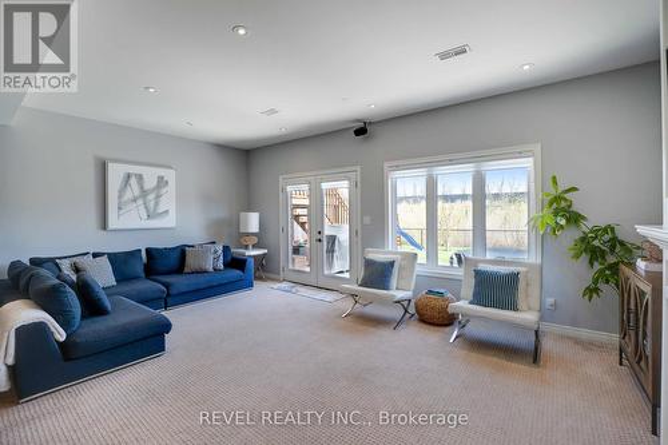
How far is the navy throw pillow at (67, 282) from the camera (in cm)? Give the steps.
Edge pixels: (56, 275), (77, 291)
True size ≈ 26.0 cm
Size in pixels = sqrt((77 - 56)^2 + (291 - 275)^2) = 26 px
Focal length ≈ 310 px
Distance from the camera = focal length * true size / size in pixels = 310 * 26.0 / 26 = 310.0 cm
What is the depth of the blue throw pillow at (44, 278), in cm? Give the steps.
Edge pixels: (21, 294), (51, 272)
True size ≈ 35.1 cm
Size in pixels = sqrt((51 - 21)^2 + (294 - 272)^2) = 37 px
Distance from the camera = focal length * true size / size in pixels = 310 * 35.1 / 37 = 294.1 cm
